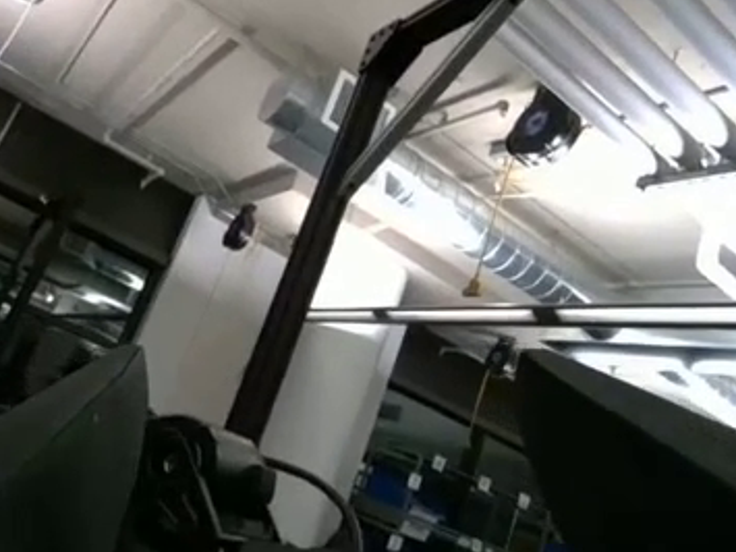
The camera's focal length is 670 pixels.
* **camera-to-spot at (x=401, y=513) distance:** 5.08 meters
* **3D distance between the spot at (x=374, y=497) and the spot at (x=500, y=75):** 3.39 meters
* **depth at the spot at (x=407, y=21):** 0.80 meters
* **distance camera to the spot at (x=525, y=409):** 0.11 meters
